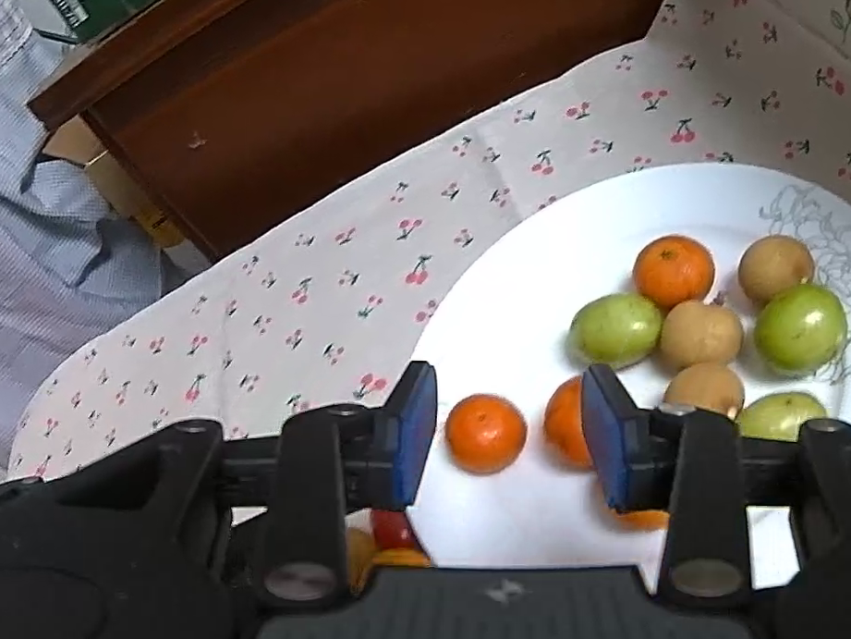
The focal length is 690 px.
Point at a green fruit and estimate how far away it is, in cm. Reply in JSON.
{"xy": [616, 331], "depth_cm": 24.3}
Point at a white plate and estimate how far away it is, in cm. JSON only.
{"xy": [499, 336], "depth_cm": 29.1}
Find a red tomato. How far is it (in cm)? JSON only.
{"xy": [391, 527], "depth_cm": 23.4}
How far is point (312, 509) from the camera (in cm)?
6.9
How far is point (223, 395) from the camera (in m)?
0.35
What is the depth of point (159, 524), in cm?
6.1
